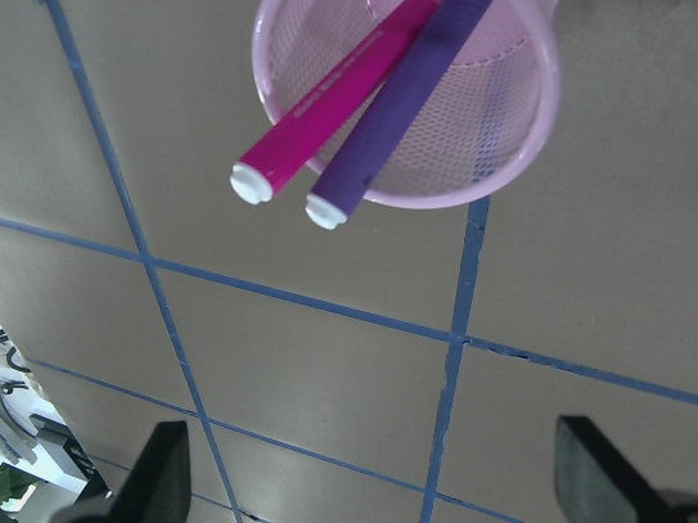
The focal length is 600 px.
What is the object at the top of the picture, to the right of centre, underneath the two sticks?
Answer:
It is a light pink mesh holder with a round rim.
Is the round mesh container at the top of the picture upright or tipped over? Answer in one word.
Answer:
Upright
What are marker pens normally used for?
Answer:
Drawing, colouring or writing.
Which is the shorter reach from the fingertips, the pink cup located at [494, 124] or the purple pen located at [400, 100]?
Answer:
the purple pen
